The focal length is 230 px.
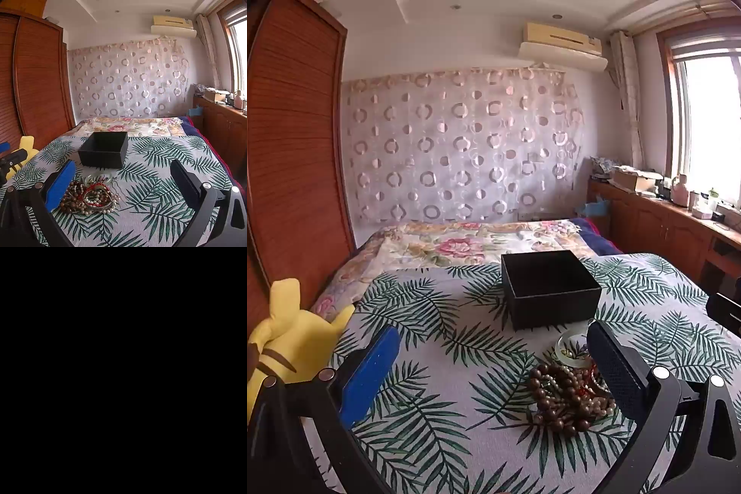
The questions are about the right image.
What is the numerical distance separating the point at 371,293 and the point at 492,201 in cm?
192.8

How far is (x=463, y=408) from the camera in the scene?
0.658 feet

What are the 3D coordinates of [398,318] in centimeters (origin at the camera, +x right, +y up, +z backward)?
(-14.9, -11.0, -33.4)

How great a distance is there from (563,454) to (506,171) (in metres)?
2.188

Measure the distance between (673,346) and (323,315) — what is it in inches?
36.88

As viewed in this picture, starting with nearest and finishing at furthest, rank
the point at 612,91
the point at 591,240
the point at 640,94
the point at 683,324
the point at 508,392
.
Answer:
the point at 508,392
the point at 683,324
the point at 591,240
the point at 640,94
the point at 612,91

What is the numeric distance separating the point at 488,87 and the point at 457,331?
2170mm

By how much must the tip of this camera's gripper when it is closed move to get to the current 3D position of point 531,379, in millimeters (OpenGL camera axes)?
(41, -101, -93)

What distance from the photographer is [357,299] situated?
70.2 centimetres

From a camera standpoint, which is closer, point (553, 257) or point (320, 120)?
point (553, 257)

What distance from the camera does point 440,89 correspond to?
68.51 inches

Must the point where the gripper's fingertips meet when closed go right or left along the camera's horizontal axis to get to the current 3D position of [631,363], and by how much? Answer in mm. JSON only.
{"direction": "right", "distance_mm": 52}

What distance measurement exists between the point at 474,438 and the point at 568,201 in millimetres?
2364

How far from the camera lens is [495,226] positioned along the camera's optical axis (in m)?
1.526

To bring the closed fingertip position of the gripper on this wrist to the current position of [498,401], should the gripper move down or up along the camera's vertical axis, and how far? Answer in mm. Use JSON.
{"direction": "down", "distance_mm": 122}

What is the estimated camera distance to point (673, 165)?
149.7 cm

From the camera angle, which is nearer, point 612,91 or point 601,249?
point 601,249

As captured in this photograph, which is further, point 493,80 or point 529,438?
point 493,80

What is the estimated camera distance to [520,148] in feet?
6.751

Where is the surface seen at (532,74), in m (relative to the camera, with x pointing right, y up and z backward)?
(0.361, 1.647, -1.768)

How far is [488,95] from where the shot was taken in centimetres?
181.9

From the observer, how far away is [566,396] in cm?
20.3

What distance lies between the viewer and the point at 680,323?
28.3 centimetres

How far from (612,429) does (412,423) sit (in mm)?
207

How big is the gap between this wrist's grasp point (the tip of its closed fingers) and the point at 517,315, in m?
0.179

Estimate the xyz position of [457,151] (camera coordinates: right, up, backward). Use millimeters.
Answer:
(-329, 879, -1997)

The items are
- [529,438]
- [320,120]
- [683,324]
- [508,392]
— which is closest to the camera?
[529,438]
